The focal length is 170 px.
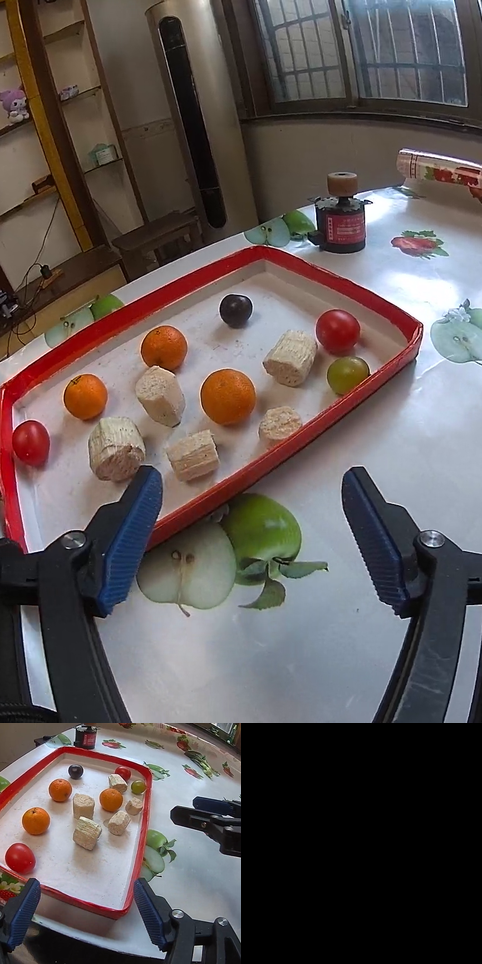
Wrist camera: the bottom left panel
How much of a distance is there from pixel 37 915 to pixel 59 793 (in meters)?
0.172

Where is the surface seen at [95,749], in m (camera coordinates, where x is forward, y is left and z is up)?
(0.411, 0.060, 0.264)

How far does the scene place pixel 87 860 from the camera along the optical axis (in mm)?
195

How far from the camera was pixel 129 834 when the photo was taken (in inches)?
9.34

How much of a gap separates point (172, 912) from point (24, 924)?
79 millimetres

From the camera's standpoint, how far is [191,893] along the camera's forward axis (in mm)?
207

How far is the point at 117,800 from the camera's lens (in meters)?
0.240

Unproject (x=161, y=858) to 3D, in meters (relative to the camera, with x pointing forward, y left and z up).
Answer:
(0.230, -0.058, -0.021)

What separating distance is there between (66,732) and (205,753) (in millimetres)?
623

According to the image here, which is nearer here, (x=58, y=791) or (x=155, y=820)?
(x=58, y=791)

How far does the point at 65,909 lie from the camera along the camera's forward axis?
0.150 metres

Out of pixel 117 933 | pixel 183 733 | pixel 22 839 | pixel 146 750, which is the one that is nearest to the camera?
pixel 117 933

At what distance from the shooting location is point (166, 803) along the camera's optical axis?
1.035ft

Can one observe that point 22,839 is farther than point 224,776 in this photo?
No

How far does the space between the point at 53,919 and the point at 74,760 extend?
33.3 cm

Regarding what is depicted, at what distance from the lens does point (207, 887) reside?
0.722ft

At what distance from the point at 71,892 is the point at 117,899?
0.050 m

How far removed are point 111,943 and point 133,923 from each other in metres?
0.034

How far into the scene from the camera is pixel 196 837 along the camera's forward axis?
0.912 ft

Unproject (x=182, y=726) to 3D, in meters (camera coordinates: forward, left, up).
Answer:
(1.100, -0.589, 0.961)

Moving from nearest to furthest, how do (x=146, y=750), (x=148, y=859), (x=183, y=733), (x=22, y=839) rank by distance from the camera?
(x=22, y=839)
(x=148, y=859)
(x=146, y=750)
(x=183, y=733)

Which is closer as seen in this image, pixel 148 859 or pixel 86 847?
pixel 86 847

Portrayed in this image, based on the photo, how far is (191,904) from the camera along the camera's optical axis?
0.197m
